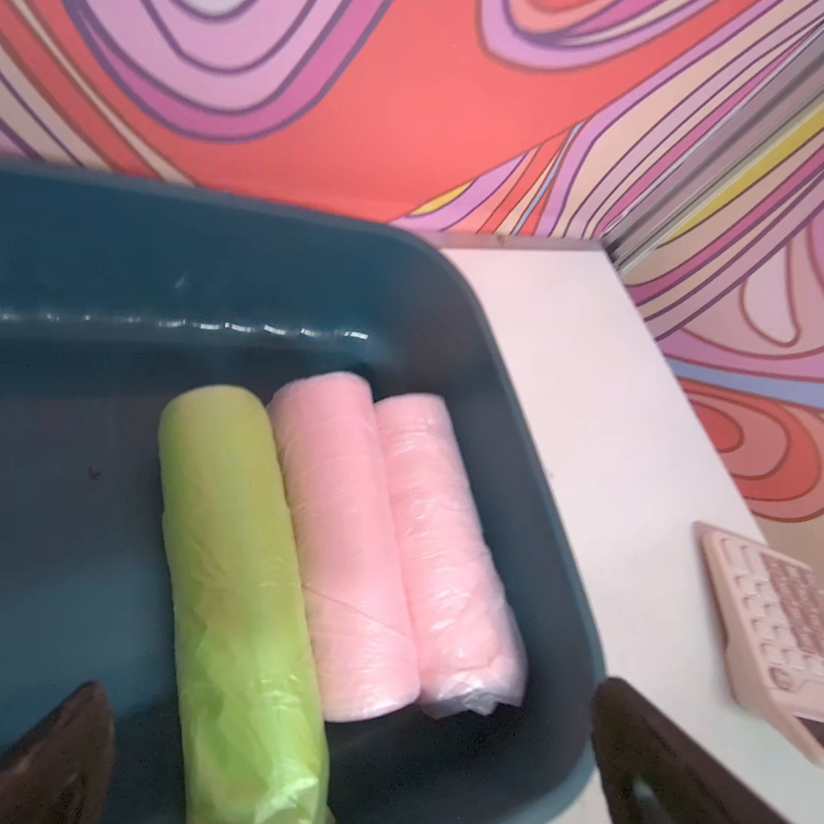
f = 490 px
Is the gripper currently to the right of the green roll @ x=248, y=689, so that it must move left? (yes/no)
yes

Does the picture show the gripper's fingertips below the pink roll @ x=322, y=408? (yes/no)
yes

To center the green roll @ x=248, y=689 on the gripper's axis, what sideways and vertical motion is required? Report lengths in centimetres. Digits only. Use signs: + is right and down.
(-3.3, 6.0)

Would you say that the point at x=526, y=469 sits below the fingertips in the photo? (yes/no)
no

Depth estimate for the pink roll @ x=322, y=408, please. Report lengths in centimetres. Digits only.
22.5

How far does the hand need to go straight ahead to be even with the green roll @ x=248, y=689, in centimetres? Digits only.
5.0

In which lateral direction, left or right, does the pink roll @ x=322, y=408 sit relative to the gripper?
left

